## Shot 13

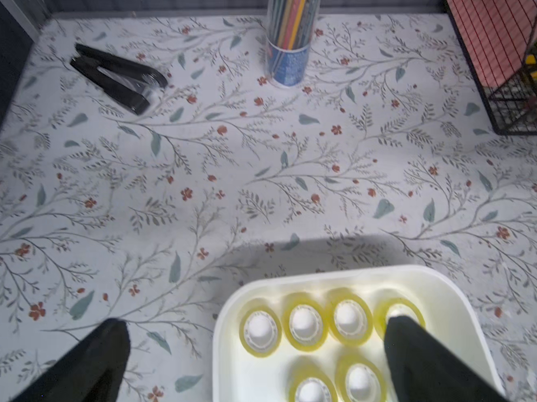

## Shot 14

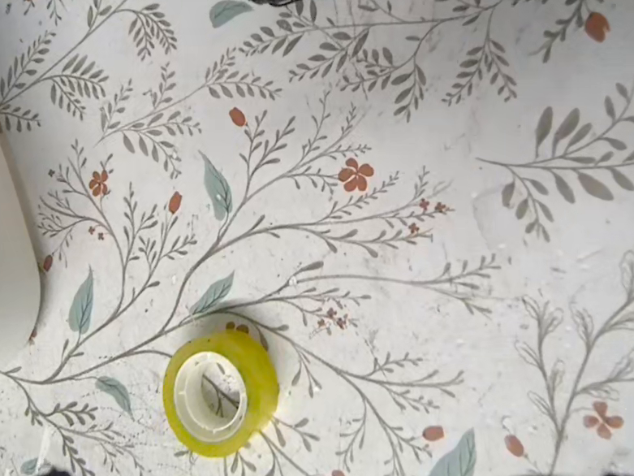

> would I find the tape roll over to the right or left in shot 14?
Left
